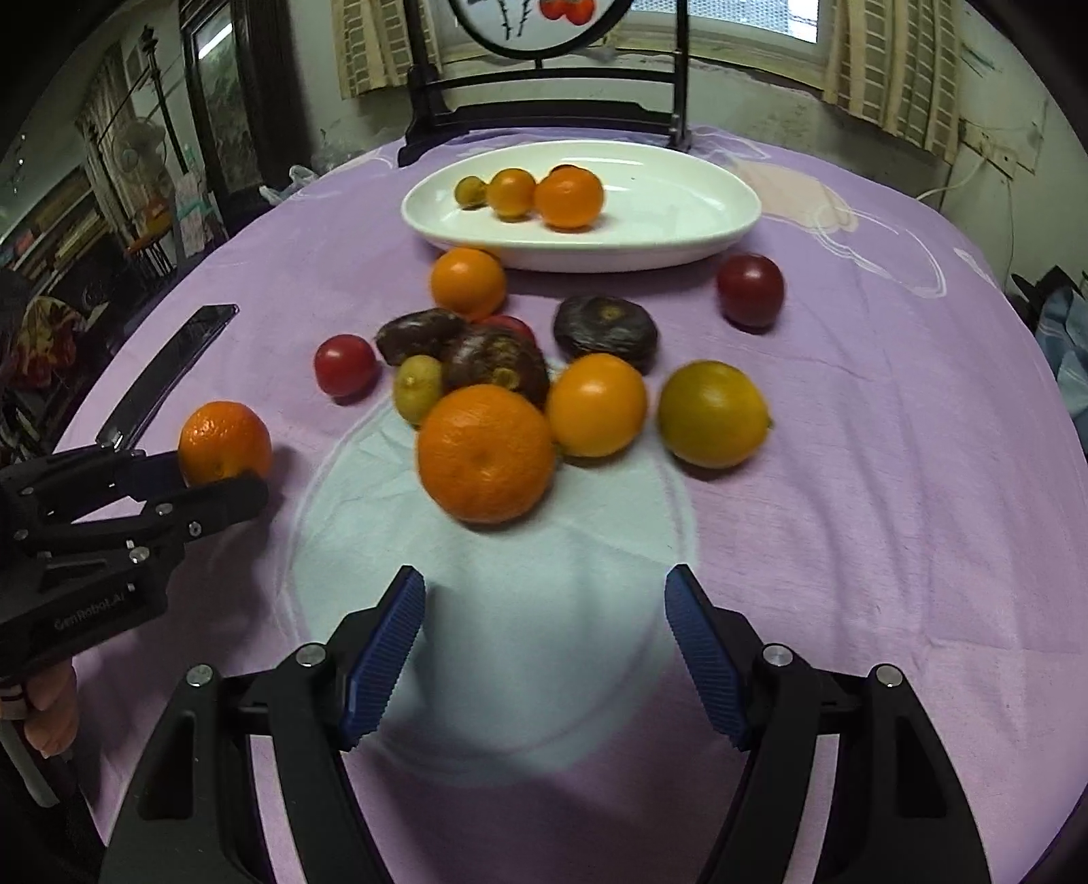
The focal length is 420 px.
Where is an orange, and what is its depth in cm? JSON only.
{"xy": [485, 452], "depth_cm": 12.0}
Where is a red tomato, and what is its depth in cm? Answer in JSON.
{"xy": [345, 366], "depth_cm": 16.9}
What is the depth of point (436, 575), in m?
0.13
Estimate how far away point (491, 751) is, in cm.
10.1
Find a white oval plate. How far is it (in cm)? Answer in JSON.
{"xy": [674, 207], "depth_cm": 26.8}
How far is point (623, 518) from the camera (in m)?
0.14
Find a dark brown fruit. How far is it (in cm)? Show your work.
Pixel: (591, 324)
Endpoints: (553, 320), (657, 341)
Size in pixels = √((657 − 553)² + (341 − 320)²) = 106 px
Actual size ≈ 4.5 cm
Distance = focal length × actual size / size in pixels = 420 × 4.5 / 106 = 17.8 cm
